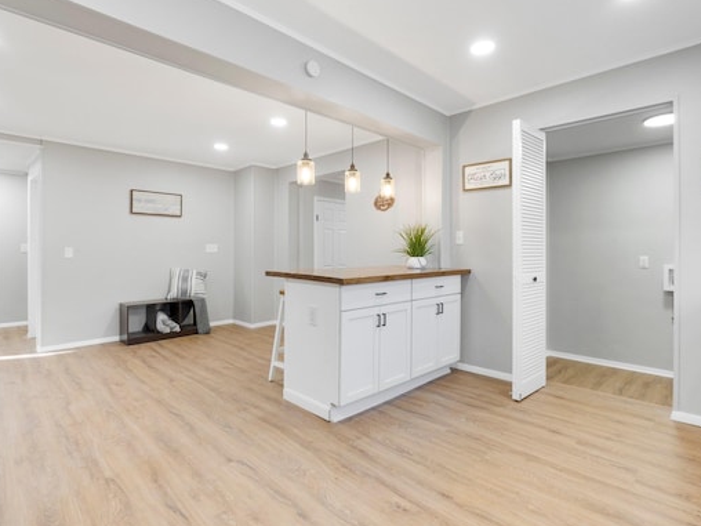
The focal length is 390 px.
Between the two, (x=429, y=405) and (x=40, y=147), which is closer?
(x=429, y=405)

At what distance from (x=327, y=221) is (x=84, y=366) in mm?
3766

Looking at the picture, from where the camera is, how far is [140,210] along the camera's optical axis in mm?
5379

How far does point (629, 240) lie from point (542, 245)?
1.45 m

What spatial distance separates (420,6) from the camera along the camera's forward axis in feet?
7.03

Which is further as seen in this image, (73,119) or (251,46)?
(73,119)

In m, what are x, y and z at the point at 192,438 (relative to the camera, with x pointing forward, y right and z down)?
(2.47, -0.97, 1.07)

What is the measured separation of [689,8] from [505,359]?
270 cm

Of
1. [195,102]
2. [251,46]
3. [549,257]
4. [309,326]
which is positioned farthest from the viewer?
[549,257]

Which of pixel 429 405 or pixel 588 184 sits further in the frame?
pixel 588 184

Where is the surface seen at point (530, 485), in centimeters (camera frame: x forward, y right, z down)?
(190, 89, 109)

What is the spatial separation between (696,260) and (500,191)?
147cm

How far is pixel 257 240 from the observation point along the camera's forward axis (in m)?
6.03

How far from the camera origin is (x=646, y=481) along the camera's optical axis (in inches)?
74.6

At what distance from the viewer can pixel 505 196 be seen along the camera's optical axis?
3367 mm

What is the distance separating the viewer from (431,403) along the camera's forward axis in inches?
116

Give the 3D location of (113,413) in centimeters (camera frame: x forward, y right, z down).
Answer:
(287, -167, 106)

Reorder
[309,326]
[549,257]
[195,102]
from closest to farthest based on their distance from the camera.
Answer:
[309,326] < [195,102] < [549,257]

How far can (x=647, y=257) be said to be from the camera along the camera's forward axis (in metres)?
3.76

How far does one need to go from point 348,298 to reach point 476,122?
7.20ft

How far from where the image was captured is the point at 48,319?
183 inches

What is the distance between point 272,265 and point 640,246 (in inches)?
190

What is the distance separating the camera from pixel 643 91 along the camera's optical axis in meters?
2.61
